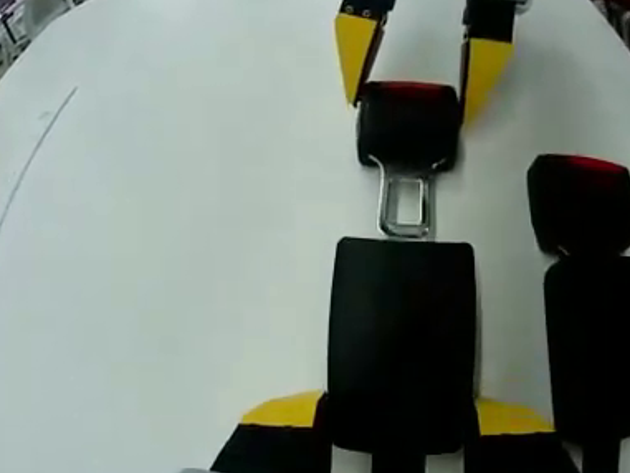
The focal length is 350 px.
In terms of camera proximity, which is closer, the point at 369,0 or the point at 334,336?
the point at 334,336

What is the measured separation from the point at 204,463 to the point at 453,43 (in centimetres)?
30.4

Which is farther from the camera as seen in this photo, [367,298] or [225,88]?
[225,88]

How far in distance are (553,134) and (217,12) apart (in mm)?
336

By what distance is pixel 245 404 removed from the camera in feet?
0.46

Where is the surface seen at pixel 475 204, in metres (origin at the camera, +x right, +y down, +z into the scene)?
(0.078, -0.016, 0.159)

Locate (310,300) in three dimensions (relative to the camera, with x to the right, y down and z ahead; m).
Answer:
(-0.003, 0.028, 0.155)

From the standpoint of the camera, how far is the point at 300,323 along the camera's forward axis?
0.15 meters

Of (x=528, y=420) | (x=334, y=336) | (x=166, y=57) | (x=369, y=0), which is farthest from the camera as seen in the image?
(x=166, y=57)

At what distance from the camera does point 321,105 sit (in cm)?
20.7

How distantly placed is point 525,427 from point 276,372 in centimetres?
10.2

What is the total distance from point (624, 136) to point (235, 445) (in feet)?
0.87

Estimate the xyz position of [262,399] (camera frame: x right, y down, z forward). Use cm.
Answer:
(-2.6, 7.0, 14.0)

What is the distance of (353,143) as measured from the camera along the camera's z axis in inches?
7.43

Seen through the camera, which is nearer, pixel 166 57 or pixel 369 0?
pixel 369 0

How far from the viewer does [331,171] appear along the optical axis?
183 millimetres

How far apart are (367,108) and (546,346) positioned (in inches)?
5.62

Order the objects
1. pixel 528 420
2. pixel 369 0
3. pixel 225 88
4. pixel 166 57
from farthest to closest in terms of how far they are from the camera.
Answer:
pixel 166 57, pixel 225 88, pixel 369 0, pixel 528 420

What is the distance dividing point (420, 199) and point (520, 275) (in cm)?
6.0

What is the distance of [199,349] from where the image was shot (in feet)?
0.51

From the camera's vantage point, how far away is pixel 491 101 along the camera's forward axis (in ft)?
0.61

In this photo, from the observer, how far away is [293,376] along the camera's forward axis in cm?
14.2

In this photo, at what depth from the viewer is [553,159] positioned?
5.09 inches
